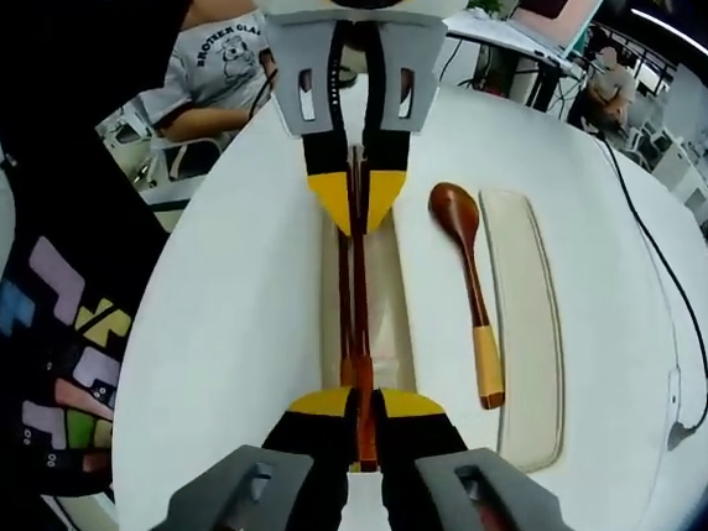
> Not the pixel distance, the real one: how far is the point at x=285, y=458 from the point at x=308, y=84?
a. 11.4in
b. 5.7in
b
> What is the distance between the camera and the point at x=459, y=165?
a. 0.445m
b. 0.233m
b
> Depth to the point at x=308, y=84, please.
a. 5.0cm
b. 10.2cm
b
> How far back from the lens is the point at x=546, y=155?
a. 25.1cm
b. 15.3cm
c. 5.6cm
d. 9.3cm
a
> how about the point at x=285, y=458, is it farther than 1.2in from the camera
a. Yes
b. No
a
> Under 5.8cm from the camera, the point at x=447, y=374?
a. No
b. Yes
a
